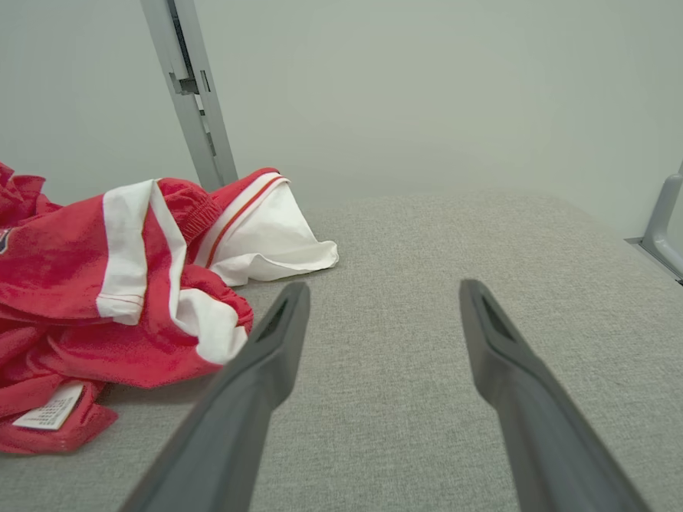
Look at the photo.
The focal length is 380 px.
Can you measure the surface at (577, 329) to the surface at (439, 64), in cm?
Roughly 56.3 centimeters
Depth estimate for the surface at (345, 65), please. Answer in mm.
Roughly 665 millimeters
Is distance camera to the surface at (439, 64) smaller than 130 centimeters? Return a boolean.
True
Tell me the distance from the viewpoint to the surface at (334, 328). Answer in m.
Roughly 0.282 meters
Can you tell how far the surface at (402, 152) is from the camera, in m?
Roughly 0.749 meters
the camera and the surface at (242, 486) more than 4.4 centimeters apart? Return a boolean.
True
